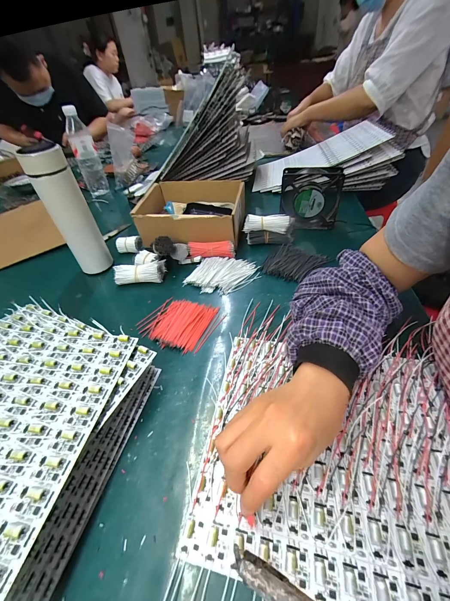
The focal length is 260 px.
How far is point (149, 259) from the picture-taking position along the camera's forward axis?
1.721 feet

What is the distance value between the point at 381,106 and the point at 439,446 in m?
0.905

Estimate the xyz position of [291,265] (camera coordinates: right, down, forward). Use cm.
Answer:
(12.4, -6.5, 48.1)

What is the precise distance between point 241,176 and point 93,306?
524 mm

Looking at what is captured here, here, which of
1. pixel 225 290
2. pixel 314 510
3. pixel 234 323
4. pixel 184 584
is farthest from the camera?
pixel 225 290

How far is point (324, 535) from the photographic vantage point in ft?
0.734

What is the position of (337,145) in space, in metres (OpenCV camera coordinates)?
(0.379, -0.519, 0.867)

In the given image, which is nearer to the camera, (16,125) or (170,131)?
(16,125)

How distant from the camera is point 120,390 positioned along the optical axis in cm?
28.2

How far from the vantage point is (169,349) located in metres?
0.382

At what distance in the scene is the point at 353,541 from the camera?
0.220 metres

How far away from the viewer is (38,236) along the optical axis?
743mm

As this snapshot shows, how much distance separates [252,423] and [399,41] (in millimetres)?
1060

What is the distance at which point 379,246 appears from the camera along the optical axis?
34.0 centimetres

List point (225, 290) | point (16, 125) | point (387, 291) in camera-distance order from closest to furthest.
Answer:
point (387, 291)
point (225, 290)
point (16, 125)

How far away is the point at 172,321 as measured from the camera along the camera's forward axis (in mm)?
418

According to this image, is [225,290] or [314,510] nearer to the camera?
[314,510]

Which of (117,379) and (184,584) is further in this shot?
(117,379)

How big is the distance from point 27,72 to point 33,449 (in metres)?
1.913

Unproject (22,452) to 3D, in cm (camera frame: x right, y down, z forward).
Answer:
(-17.9, 13.4, 22.8)

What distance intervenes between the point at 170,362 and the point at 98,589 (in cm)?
21.9

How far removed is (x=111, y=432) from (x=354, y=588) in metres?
0.251

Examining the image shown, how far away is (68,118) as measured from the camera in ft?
2.545
